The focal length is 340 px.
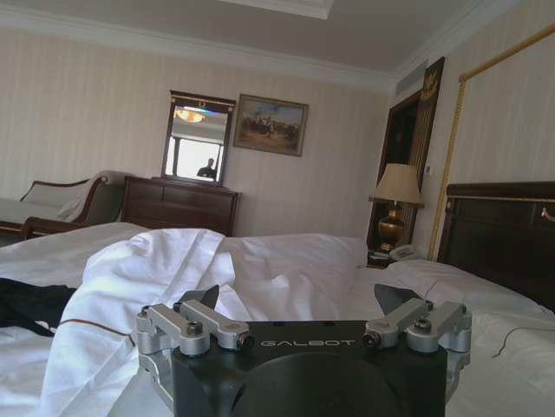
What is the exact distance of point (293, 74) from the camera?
3.761 metres

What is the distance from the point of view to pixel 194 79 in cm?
372.4

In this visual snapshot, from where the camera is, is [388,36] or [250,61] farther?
[250,61]

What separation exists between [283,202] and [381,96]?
5.290 feet

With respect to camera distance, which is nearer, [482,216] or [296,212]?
[482,216]

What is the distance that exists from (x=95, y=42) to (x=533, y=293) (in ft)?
14.241

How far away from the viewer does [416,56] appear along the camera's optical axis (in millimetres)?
3196

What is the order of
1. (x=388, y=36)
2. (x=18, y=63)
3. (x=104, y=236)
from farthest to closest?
(x=18, y=63) > (x=388, y=36) > (x=104, y=236)

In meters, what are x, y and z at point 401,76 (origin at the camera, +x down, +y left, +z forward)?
(-1.429, -1.298, 3.594)

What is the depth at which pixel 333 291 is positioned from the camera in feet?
3.257

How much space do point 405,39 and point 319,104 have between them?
1087 mm

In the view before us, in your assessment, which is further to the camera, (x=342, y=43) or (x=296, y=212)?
(x=296, y=212)

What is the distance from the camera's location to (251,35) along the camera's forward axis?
3.370m

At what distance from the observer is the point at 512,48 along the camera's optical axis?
1.886 metres

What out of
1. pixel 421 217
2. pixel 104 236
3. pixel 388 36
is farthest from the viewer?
pixel 388 36

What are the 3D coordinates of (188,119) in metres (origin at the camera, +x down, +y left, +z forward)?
(-1.011, 0.979, 3.717)

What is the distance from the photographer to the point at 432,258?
239.3 centimetres

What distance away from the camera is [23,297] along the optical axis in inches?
27.65

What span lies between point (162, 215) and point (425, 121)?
2.538m

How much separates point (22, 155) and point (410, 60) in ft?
13.680

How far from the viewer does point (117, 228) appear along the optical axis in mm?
1798

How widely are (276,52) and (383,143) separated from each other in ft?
5.018

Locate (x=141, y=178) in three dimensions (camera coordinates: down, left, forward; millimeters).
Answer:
(-334, 1344, 3356)
